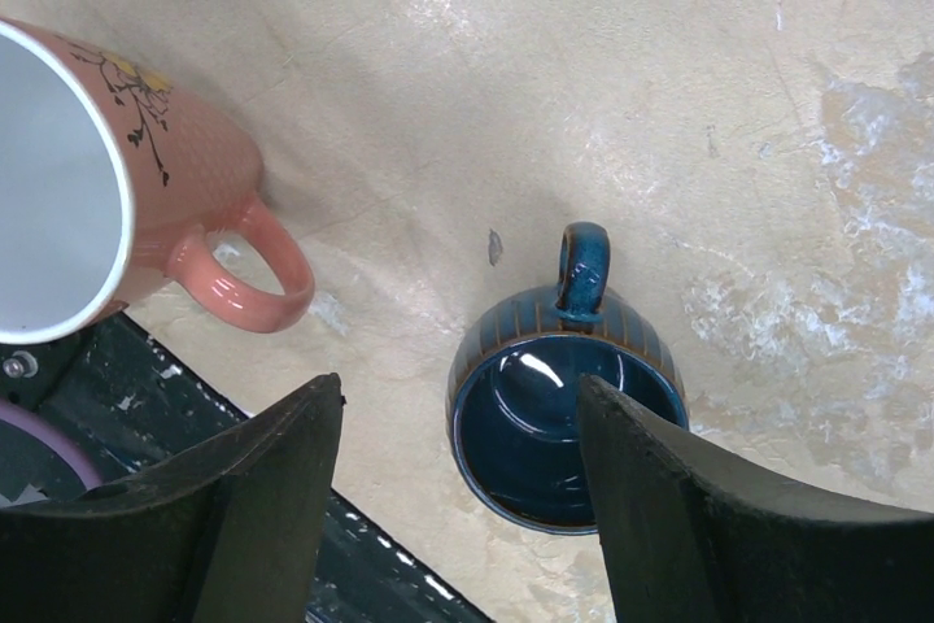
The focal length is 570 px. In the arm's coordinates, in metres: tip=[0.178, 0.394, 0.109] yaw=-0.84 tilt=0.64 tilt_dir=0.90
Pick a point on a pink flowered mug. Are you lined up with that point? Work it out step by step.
Pink flowered mug: pixel (23, 169)
Where the gripper would land if lowered straight down: (469, 380)
Offset right in the picture: about -0.149 m
Offset up in the picture: about 0.068 m
Picture right, in the arm's axes = (cos(yaw), sin(yaw)) = (cos(-0.84), sin(-0.84)) = (0.667, -0.745)
Picture up, in the arm's axes = (-sin(yaw), cos(yaw)) = (0.745, 0.667)
Move = offset right * picture right + offset up * picture up = -0.149 * (0.667, -0.745) + 0.068 * (0.745, 0.667) = (-0.049, 0.156) m
Target = tip + move = (0.178, 0.394) + (-0.049, 0.156) = (0.129, 0.550) m
Distance to move = sqrt((-0.049)^2 + 0.156^2) = 0.164 m
Lined up (within 0.02 m)? 0.164 >= 0.02, so no
